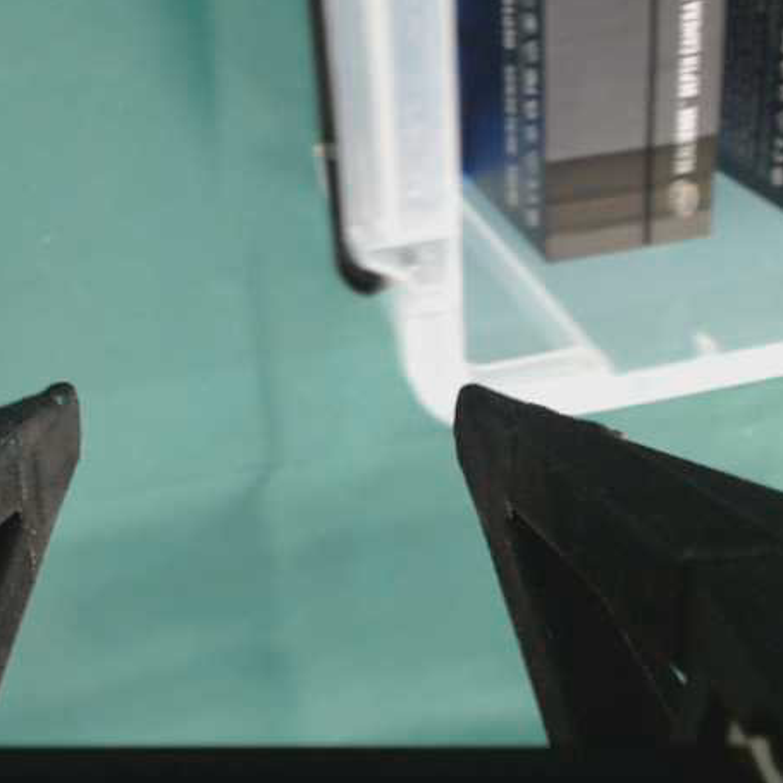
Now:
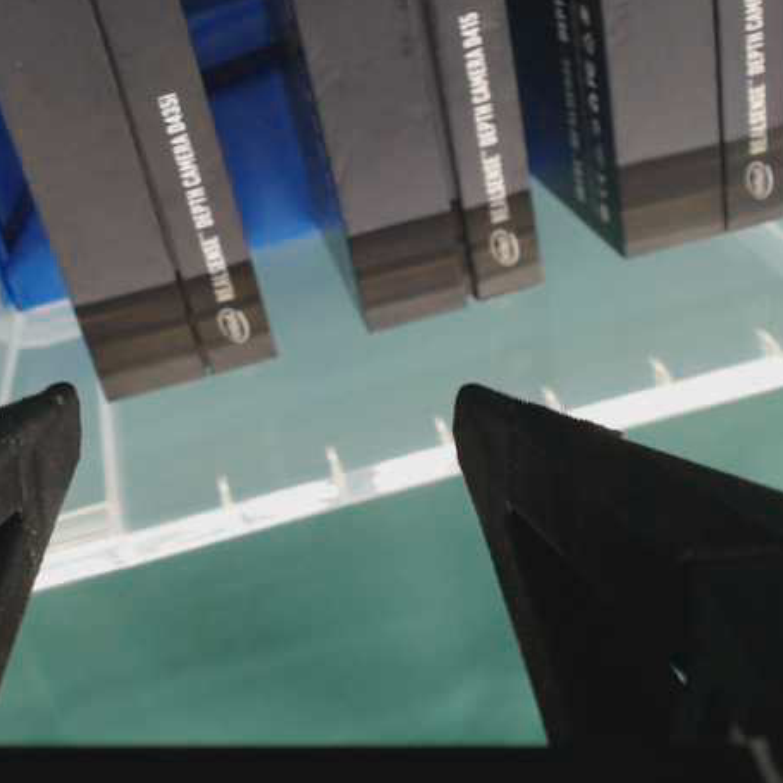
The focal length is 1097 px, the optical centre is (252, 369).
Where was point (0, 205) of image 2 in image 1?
hidden
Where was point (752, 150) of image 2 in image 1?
out of view
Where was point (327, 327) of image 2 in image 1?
[724, 220]
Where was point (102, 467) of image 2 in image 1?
[553, 318]
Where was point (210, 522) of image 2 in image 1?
[697, 371]
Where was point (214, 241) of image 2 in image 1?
[689, 112]
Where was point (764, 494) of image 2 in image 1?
on the gripper
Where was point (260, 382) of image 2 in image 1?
[681, 261]
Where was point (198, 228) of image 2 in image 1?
[680, 96]
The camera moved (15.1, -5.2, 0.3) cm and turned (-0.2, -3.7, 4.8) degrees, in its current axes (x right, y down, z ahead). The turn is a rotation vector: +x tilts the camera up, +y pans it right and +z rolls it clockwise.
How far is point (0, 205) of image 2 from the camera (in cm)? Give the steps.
Match in image 1: hidden, so can't triangulate
Depth ≈ 38.1 cm
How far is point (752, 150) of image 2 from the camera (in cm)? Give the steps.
Match in image 1: out of view, so can't triangulate
Depth ≈ 30.9 cm
